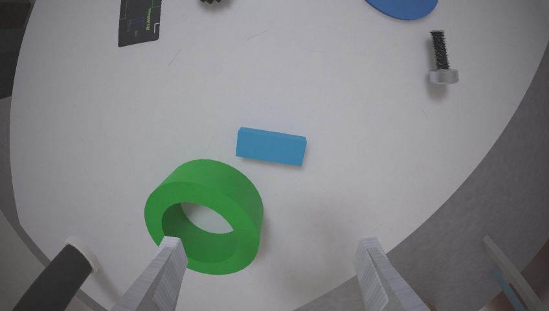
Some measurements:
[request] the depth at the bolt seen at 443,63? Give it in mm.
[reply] 146 mm.
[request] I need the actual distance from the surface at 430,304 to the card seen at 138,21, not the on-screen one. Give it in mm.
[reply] 2713 mm.
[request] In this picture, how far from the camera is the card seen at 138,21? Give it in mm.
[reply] 161 mm.
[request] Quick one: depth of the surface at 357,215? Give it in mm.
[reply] 228 mm.
